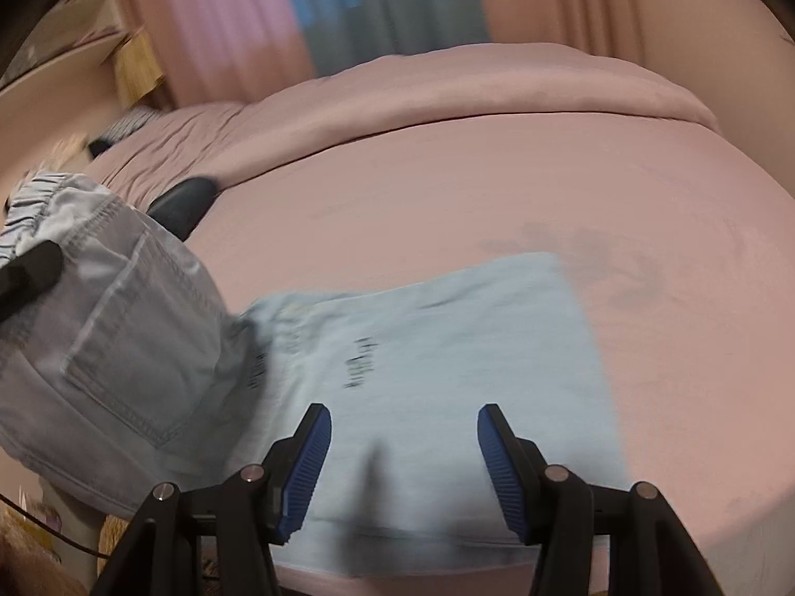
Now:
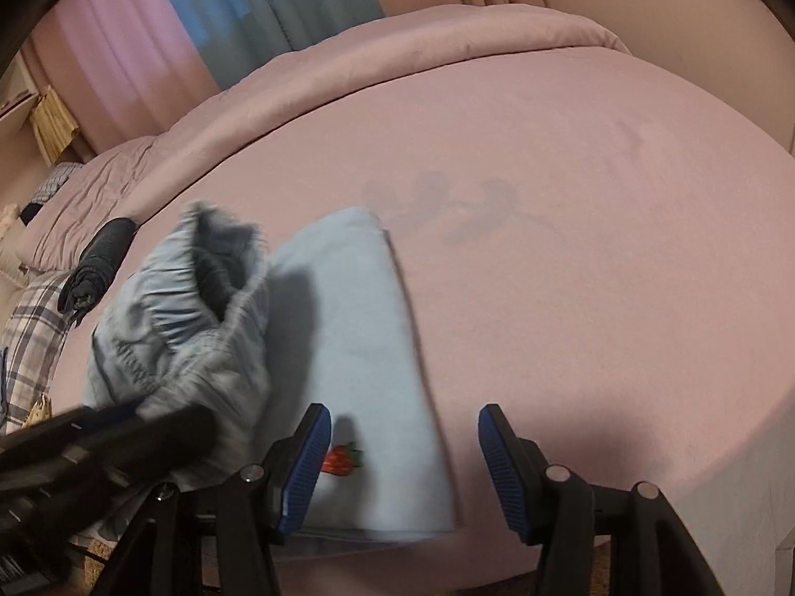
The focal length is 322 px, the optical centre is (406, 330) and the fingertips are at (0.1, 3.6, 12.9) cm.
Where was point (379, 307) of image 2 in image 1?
[571, 352]
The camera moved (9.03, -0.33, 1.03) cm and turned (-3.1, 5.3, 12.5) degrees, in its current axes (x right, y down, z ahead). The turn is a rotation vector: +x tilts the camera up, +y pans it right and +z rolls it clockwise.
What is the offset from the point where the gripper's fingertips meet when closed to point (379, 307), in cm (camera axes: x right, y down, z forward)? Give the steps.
Same point in image 1: (571, 352)
Lens distortion: too large to triangulate
Depth ~ 16.1 cm
Right of the camera = (x - centre x) * depth / focal length = (379 - 406) * 16.1 / 322 = -1.4 cm
Down from the camera = (y - centre y) * depth / focal length = (307 - 330) * 16.1 / 322 = -1.2 cm
Offset = (right, down, depth) - fingertips = (-1.4, -1.2, 16.1) - (0.1, 3.6, 12.9) = (-1.5, -4.8, 3.2) cm
If I closed now, would that point be between the fingertips? no
